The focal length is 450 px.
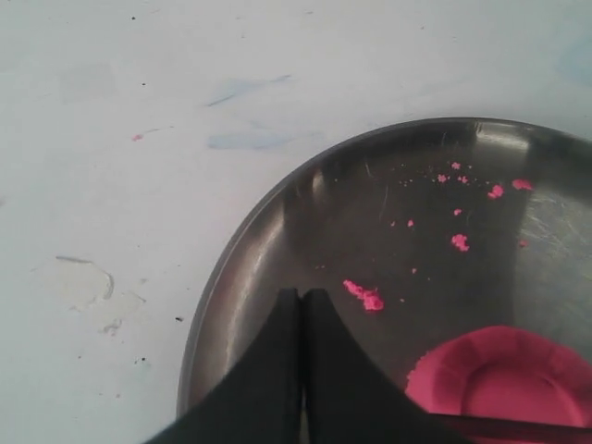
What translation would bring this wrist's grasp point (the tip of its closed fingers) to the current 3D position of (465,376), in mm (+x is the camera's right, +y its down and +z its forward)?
(55, 26, 33)

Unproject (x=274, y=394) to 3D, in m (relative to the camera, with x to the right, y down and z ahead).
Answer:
(-0.003, 0.030, 0.071)

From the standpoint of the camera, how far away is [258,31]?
0.980ft

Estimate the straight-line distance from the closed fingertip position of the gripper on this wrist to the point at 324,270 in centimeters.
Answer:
8.4

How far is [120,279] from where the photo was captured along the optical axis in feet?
0.670

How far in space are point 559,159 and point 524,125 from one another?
0.024 meters

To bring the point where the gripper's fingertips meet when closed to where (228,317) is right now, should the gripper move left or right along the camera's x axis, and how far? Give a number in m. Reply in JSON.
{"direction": "left", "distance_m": 0.029}

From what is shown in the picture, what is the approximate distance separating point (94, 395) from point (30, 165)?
12.4 centimetres

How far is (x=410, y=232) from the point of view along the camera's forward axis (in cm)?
21.6

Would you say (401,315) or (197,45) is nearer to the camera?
(401,315)

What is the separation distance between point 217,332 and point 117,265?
0.061 meters

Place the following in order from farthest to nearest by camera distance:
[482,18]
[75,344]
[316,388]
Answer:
[482,18] > [75,344] > [316,388]

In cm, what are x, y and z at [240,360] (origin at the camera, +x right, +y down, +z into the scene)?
(-1.0, 2.9, 8.2)

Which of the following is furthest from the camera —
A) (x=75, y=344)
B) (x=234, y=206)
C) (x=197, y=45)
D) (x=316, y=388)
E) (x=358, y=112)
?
(x=197, y=45)

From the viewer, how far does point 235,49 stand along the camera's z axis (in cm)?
28.9

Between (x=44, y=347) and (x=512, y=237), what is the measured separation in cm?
21.1

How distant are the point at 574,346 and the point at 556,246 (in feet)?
0.152

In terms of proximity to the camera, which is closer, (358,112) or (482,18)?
(358,112)

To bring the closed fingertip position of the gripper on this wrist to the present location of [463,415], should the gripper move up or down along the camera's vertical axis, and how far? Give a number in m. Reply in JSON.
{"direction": "down", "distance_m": 0.037}

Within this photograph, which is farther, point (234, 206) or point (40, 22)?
point (40, 22)

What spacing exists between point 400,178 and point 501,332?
9.4cm

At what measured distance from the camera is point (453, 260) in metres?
0.209

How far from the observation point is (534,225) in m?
0.220

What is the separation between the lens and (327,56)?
0.287m

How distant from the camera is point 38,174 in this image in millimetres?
232

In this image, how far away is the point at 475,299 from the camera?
7.86 inches

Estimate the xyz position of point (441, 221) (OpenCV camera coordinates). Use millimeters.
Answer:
(71, 10, 220)
